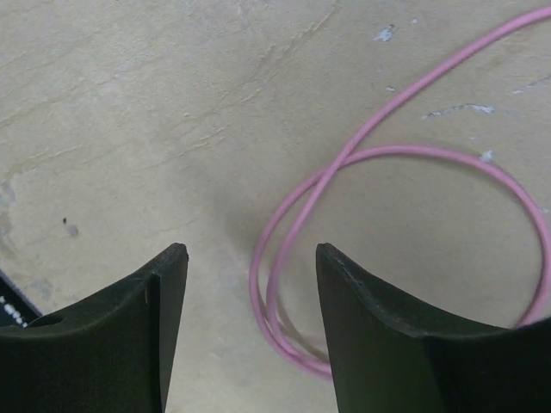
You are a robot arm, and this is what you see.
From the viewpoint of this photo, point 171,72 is 169 mm away.
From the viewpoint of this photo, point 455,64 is 164 mm away.
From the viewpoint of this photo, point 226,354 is 202 mm away.
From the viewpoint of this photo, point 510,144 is 172 mm away.
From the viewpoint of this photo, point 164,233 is 187 mm away.
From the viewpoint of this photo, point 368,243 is 185 mm away.
